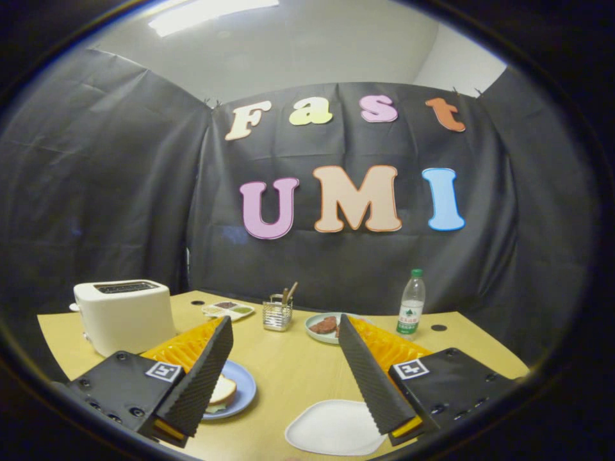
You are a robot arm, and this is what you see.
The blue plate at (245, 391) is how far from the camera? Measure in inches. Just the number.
9.4
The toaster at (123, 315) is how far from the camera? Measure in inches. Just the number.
9.8
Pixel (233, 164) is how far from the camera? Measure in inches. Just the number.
41.6
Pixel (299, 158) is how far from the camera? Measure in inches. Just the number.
37.7
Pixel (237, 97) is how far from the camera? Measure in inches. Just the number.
43.7
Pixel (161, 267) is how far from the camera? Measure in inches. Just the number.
33.2
